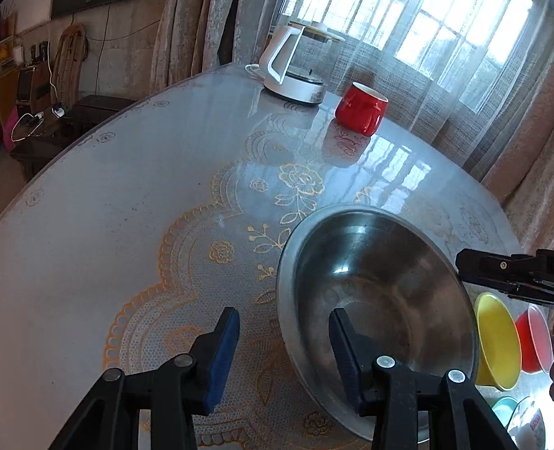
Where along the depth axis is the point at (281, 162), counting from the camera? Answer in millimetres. 297
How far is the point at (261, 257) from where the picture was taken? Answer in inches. 7.7
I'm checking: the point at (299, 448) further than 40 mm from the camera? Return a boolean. true
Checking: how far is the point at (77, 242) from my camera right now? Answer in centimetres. 15.3
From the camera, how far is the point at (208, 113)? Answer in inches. 13.3
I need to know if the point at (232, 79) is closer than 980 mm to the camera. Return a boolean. true
